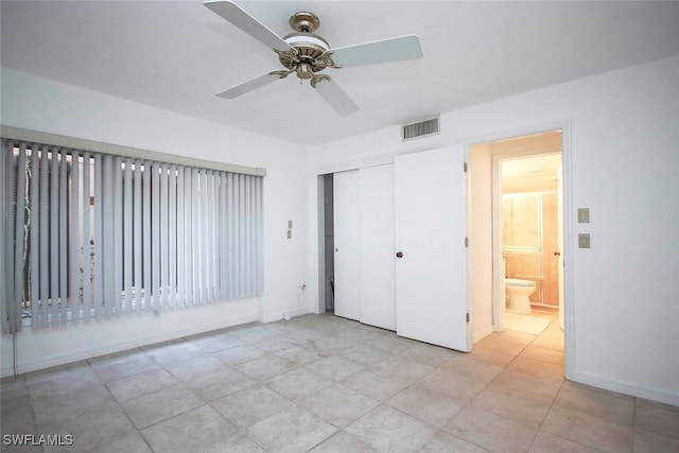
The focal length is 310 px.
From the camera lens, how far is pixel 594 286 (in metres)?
2.52

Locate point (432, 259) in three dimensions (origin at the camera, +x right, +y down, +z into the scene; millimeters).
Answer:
(1006, 356, 3381)

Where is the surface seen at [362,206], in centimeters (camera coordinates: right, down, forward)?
(31, -27, 421)

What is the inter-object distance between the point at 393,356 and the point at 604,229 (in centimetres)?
209

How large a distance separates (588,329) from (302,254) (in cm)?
341

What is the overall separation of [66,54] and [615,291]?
14.9 feet

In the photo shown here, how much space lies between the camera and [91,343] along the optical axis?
2973 millimetres

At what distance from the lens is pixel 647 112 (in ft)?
7.66

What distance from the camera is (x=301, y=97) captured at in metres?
2.98

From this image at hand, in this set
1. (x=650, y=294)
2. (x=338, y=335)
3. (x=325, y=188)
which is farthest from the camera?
(x=325, y=188)

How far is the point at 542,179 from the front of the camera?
208 inches

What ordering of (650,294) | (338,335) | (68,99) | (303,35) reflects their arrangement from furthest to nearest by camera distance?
(338,335) → (68,99) → (650,294) → (303,35)

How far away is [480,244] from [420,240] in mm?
746

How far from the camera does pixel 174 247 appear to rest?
3.48 meters

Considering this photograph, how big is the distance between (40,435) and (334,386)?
72.3 inches

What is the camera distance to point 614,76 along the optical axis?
2467 millimetres

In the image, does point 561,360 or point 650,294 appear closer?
point 650,294

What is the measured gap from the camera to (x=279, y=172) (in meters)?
4.46

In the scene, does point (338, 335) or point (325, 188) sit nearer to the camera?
point (338, 335)

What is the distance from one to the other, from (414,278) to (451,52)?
2.24m

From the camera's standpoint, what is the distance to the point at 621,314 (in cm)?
241

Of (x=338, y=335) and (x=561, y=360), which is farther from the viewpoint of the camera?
(x=338, y=335)

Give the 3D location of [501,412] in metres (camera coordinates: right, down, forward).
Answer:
(1.09, 1.25, 2.11)
